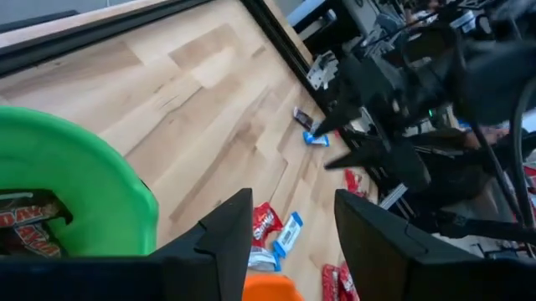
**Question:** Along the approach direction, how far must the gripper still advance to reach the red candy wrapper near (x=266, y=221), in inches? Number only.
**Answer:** 11.3

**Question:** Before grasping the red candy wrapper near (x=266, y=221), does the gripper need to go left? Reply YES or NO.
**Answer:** YES

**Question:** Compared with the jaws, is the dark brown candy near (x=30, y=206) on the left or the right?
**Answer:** left

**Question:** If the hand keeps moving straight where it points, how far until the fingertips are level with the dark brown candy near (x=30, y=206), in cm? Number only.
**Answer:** 9.3

